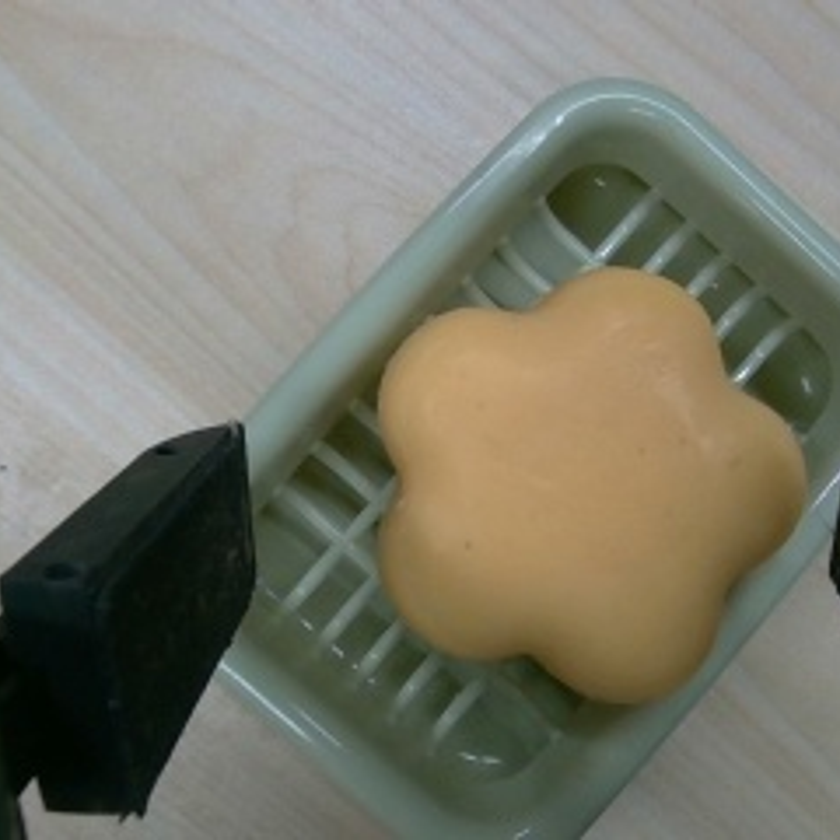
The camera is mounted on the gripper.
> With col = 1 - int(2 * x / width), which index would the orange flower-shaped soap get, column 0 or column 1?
Column 0.
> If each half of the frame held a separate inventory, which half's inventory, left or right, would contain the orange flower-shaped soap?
Right.
